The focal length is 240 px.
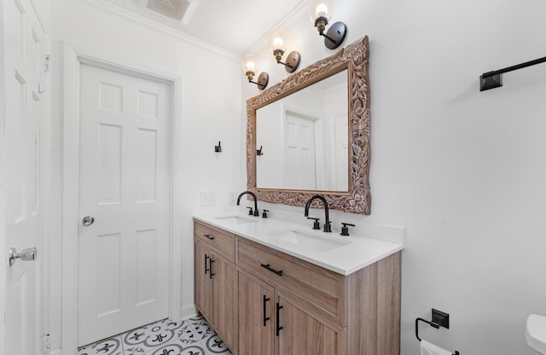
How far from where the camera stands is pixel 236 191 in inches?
93.0

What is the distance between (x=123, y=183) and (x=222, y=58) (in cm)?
145

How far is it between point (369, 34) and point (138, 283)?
94.9 inches

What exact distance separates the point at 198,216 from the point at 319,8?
1746 millimetres

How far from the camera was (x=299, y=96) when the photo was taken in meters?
1.76

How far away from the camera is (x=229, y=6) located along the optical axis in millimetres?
1714

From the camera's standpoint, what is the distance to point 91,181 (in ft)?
5.68

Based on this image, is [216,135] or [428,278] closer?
[428,278]

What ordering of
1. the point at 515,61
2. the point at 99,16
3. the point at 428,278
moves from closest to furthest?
the point at 515,61, the point at 428,278, the point at 99,16

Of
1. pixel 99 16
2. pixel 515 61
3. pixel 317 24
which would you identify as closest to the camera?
pixel 515 61

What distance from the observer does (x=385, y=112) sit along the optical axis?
4.14 ft

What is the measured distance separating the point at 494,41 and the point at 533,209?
2.16ft

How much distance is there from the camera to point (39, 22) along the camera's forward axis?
51.0 inches

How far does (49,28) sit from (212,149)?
1311 millimetres

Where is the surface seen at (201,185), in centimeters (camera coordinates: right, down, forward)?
(-65, 7, 215)

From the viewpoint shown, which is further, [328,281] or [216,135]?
[216,135]

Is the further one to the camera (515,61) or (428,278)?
(428,278)

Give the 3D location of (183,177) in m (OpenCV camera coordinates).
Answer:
(-0.78, 0.00, 2.06)

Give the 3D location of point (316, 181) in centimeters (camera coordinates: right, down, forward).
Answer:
(30, 3, 163)

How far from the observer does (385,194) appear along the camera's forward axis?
126cm

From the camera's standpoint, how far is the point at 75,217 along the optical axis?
1624 millimetres

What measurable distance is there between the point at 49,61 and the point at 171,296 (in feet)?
6.25

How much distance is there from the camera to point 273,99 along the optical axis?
196cm
